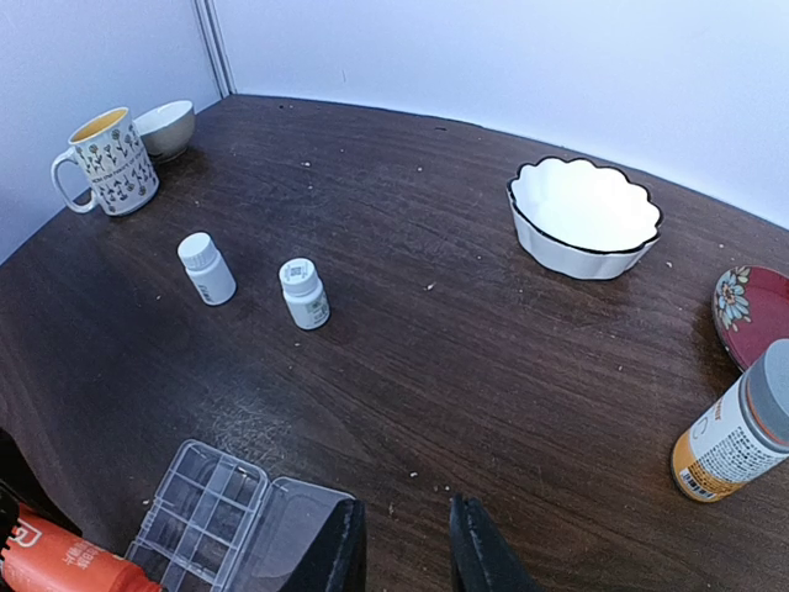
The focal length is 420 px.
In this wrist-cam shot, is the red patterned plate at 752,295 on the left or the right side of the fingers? right
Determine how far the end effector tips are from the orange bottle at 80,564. 18 centimeters
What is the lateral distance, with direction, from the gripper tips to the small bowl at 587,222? 17 centimeters right
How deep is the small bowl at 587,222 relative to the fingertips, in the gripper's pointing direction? 30 centimeters
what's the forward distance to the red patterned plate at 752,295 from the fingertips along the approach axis 20 centimeters
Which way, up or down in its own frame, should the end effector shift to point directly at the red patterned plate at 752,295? down
